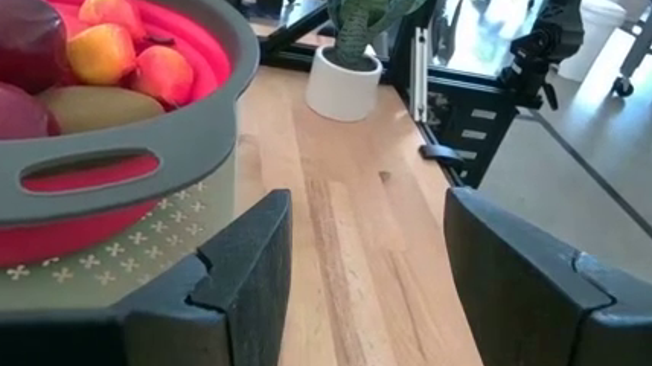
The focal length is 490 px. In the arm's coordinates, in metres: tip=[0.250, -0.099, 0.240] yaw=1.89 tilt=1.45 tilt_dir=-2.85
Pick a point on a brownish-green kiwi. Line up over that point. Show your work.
Brownish-green kiwi: pixel (96, 110)
Where the gripper would land: below the image
Gap right in the image ≈ -0.095 m
Gap up in the image ≈ 0.096 m
Image right, in the arm's axes = (cos(yaw), sin(yaw)) = (cos(1.89), sin(1.89)) = (-0.314, 0.949)
Image up, in the arm's axes = (-sin(yaw), cos(yaw)) = (-0.949, -0.314)
Move = gap right × image right + gap up × image up = -0.095 × (-0.314, 0.949) + 0.096 × (-0.949, -0.314) = (-0.061, -0.120) m
Target = tip + move = (0.250, -0.099) + (-0.061, -0.120) = (0.189, -0.219) m
Length of the move = √((-0.061)² + (-0.120)²) = 0.135 m
Lined up before moving (within 0.02 m)? 0.135 ≥ 0.02, so no
